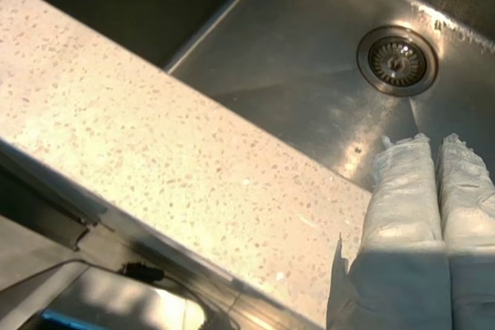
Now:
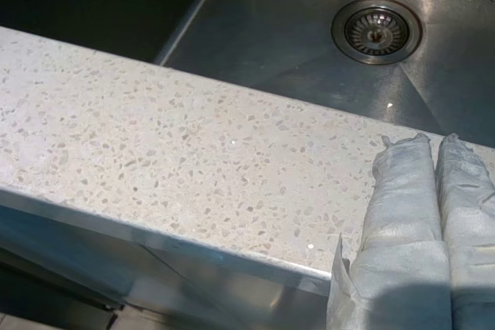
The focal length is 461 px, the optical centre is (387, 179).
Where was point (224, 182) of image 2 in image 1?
[241, 218]
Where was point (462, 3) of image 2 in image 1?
[480, 56]
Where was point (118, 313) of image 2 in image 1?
[90, 228]
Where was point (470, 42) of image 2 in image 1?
[476, 95]
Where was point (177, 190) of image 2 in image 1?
[203, 215]
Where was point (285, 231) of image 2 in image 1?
[279, 270]
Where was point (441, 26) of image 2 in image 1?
[455, 72]
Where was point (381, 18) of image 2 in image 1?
[404, 49]
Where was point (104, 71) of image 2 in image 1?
[164, 92]
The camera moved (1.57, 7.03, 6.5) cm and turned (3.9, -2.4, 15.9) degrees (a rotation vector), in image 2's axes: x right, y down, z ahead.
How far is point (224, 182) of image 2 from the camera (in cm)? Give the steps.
Same point in image 1: (241, 218)
Lens distortion: small
Without the rotation = (241, 218) rotated by (-3.9, 2.4, -15.9) degrees = (281, 285)
Parallax in y = 285 − 182 = 103 px
Pixels from centre = 285 − 179 = 106 px
Depth = (focal length × move down − pixels from centre × move ahead) / parallax = (461 × 7.03 − 106 × 6.5) / 103 = (3240.83 − 689) / 103 = 2551.83 / 103 = 24.8 cm
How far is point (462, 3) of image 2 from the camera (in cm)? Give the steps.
Same point in image 1: (480, 56)
Lens distortion: small
Without the rotation = (480, 56) rotated by (-3.9, 2.4, -15.9) degrees = (465, 65)
Parallax in y = 65 − 3 = 62 px
Pixels from centre = 65 − 179 = -114 px
Depth = (focal length × move down − pixels from centre × move ahead) / parallax = (461 × 7.03 − (-114) × 6.5) / 62 = (3240.83 − (-741)) / 62 = 3981.83 / 62 = 64.2 cm
